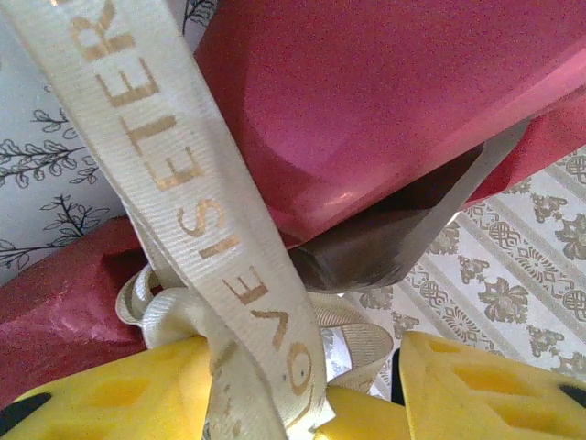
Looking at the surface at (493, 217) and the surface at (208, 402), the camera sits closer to the surface at (208, 402).
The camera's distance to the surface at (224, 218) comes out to 6.6 cm.
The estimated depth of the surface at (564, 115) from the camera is 12.4 cm.
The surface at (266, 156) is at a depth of 7.4 cm.
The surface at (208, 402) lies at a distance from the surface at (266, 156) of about 6.0 cm.
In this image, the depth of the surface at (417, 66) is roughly 5.8 cm.
